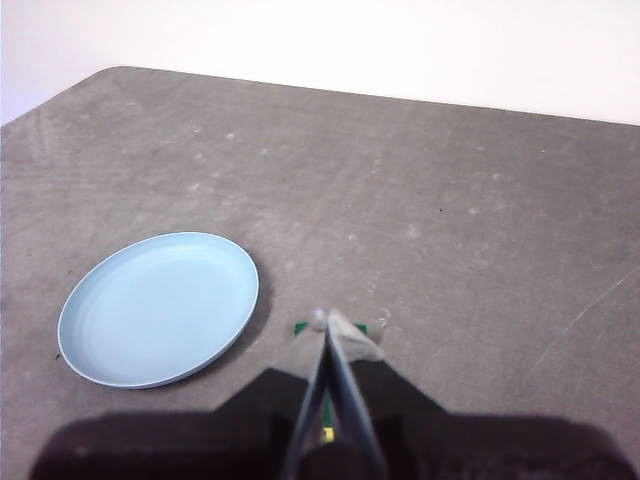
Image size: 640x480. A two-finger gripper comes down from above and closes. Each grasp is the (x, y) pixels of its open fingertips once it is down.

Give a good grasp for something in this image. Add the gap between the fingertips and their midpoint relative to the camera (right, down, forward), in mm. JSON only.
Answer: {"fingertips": [[119, 407], [133, 339]], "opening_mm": 71, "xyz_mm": [-189, 125, 426]}

